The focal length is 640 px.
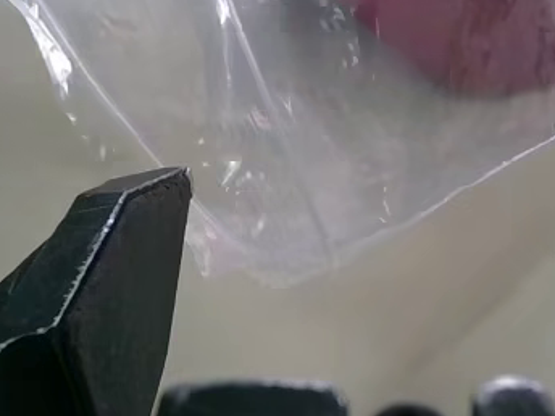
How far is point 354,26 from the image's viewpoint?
0.210 m

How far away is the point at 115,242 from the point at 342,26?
0.520ft

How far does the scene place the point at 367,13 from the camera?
20.9 cm

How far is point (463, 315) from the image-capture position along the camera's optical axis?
0.146m

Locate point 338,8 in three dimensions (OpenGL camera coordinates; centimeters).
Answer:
(2.1, 6.9, -21.5)

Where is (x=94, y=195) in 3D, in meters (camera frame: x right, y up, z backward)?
(-0.022, 0.002, -0.081)

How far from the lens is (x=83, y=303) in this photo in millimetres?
65

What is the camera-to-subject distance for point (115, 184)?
8.9 cm

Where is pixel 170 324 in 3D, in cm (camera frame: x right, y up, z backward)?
(-1.4, -1.5, -8.6)

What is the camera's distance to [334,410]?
5.6 centimetres

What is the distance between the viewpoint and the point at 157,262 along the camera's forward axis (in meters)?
0.085

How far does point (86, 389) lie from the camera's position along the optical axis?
0.213 ft

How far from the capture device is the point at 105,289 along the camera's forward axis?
0.069 m
